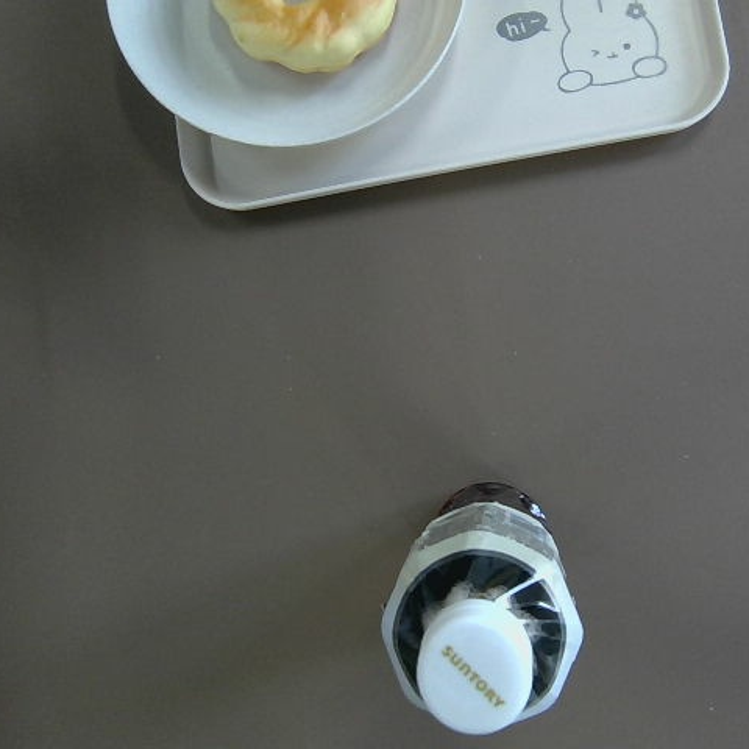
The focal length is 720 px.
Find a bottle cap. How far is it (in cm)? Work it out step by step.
Location: (476, 654)
Edges: (417, 667), (532, 667)
Size in pixels = 532 - 417 = 115 px
Actual size ~ 3.0 cm
Distance = focal length * actual size / size in pixels = 720 * 3.0 / 115 = 18.8 cm
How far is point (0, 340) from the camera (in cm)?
42.7
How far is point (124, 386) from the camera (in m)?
0.419
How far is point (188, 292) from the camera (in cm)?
41.8
